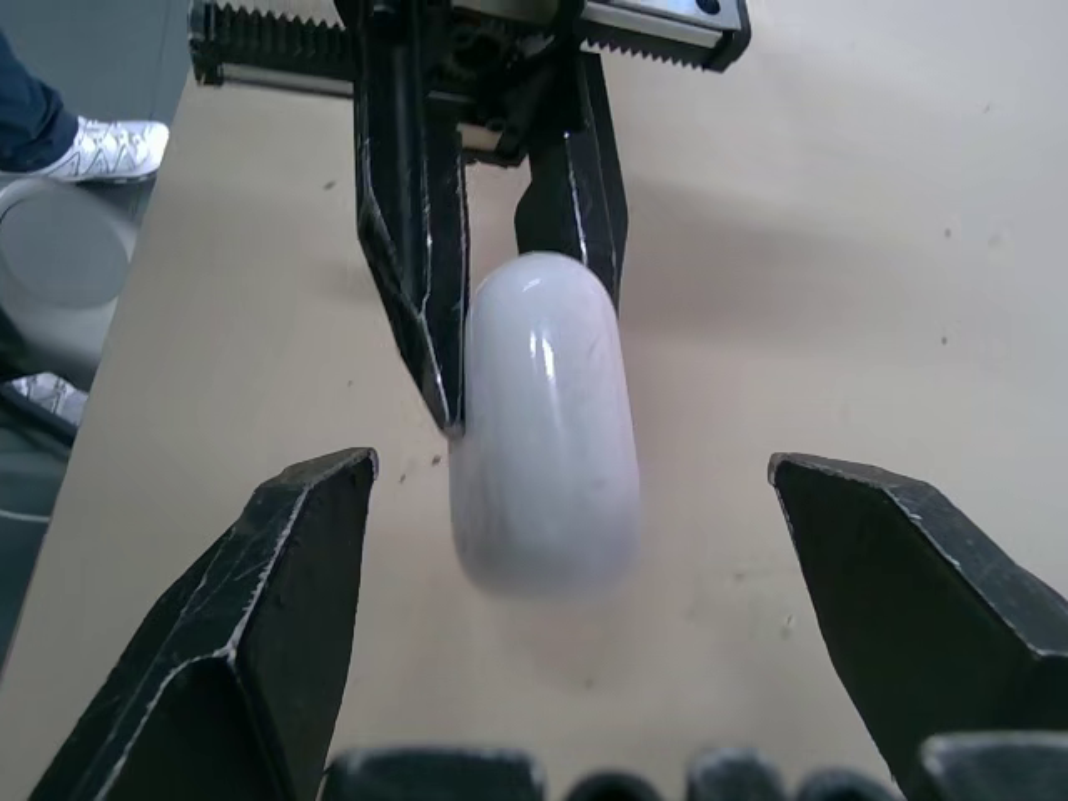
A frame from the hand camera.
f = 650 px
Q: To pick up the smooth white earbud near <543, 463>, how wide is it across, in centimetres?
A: Approx. 2.4 centimetres
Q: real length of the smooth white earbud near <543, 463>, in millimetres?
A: Approx. 49 millimetres
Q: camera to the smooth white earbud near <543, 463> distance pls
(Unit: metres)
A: Approx. 0.089 metres
